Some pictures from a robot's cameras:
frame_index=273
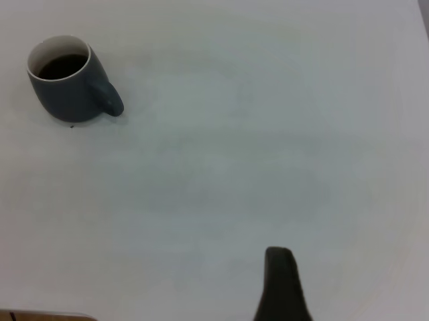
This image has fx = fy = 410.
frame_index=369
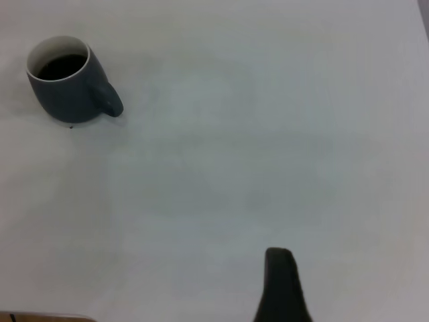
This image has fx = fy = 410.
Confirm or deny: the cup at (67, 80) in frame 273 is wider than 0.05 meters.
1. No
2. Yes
2
